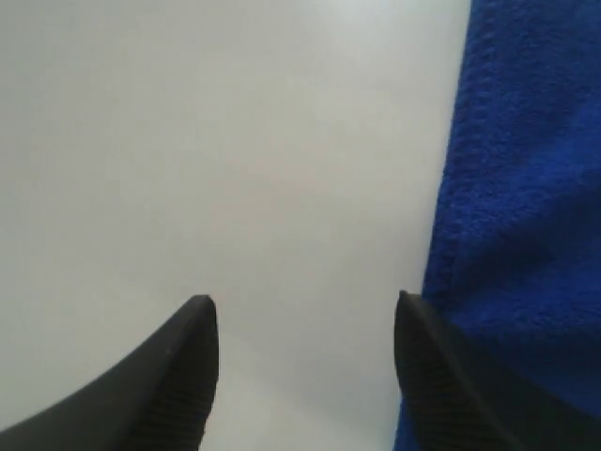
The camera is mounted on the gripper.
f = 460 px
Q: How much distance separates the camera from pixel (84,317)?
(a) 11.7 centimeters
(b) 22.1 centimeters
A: (b)
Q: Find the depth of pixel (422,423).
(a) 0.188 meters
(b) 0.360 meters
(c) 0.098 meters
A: (c)
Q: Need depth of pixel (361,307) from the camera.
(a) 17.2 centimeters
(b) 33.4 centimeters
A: (a)
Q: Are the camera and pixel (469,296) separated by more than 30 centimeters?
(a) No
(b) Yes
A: (a)
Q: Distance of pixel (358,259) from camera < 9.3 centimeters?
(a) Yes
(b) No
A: (b)
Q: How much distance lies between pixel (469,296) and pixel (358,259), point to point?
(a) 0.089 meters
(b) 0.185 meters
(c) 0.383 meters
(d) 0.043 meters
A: (d)
